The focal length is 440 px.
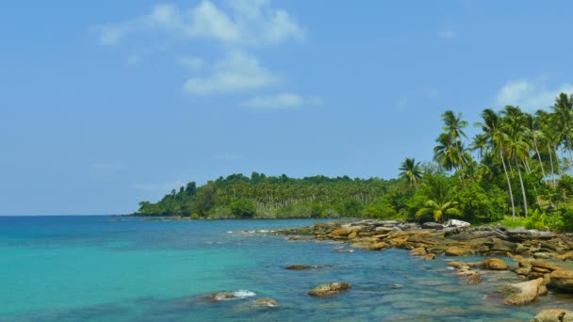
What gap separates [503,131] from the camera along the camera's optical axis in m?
58.2

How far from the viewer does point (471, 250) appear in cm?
4025

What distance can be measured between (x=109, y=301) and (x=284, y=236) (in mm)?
48002

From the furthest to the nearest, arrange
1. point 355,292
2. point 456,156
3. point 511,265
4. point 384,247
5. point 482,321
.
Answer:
point 456,156 > point 384,247 > point 511,265 > point 355,292 > point 482,321

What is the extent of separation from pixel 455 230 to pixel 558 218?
11254 mm

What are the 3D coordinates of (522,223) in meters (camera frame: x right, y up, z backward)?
(29.23, -7.76, -55.03)

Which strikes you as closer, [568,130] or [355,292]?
[355,292]

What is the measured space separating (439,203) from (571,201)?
59.9ft

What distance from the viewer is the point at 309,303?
20.4 meters

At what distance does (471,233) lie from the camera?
51.6m

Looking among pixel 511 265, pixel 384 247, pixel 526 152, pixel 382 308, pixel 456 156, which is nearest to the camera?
pixel 382 308

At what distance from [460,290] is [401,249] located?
23632 mm

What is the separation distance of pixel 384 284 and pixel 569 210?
3590 cm

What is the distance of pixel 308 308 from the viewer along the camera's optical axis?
19531 mm

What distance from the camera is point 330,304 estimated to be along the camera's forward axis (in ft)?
66.1

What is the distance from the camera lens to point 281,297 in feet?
72.8

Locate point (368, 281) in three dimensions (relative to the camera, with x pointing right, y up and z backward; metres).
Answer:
(4.94, -7.20, -26.62)

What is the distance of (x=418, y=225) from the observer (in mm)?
68625

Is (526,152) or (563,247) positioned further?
(526,152)

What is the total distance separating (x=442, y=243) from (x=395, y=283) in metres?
22.1

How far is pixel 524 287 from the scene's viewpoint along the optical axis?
65.5ft

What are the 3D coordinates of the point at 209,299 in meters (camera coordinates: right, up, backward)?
(-3.77, -6.82, -21.80)

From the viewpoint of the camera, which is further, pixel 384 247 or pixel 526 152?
pixel 526 152
